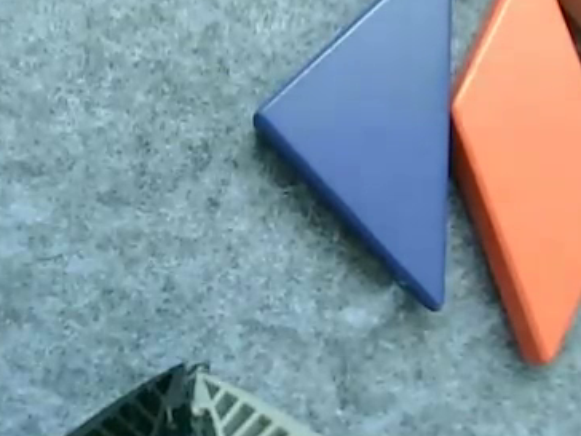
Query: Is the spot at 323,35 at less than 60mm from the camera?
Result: nope
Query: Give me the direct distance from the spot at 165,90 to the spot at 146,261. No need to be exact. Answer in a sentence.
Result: Measured point to point, the spot at 165,90 and the spot at 146,261 are 32mm apart.
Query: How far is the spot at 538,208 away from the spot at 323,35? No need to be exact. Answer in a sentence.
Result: From the spot at 538,208 to the spot at 323,35 it is 50mm.
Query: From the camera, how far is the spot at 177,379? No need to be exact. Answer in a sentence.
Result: In camera coordinates, the spot at 177,379 has a depth of 123mm.
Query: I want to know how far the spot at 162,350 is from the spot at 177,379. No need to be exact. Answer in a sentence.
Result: In the real scene, the spot at 162,350 and the spot at 177,379 are separated by 8mm, point to point.
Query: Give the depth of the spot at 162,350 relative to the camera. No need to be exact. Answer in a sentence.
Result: From the look of it, the spot at 162,350 is 128mm from the camera.
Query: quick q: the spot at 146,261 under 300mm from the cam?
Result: yep
